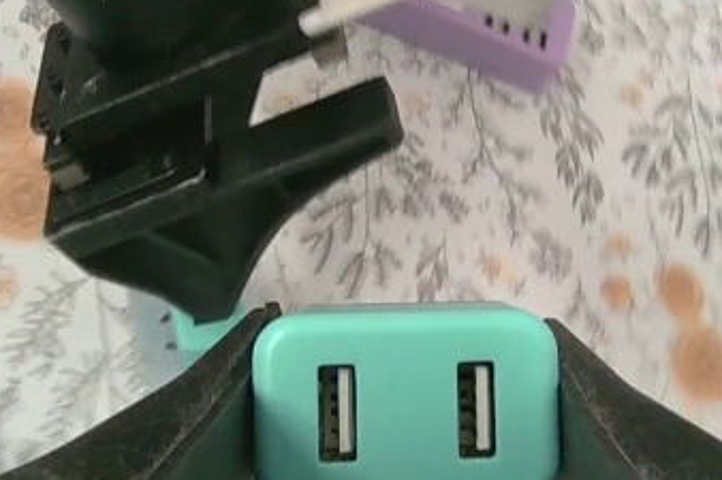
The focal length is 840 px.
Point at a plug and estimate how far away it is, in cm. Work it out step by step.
Pixel: (389, 406)
Opposite edges: (255, 409), (556, 404)
Apparent span = √((556 - 255)² + (409 - 404)²) = 301 px
Actual span ≈ 3.9 cm
Depth = focal length × actual span / apparent span = 840 × 3.9 / 301 = 10.9 cm
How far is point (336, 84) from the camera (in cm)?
44.1
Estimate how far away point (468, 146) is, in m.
0.450
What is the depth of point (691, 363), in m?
0.438
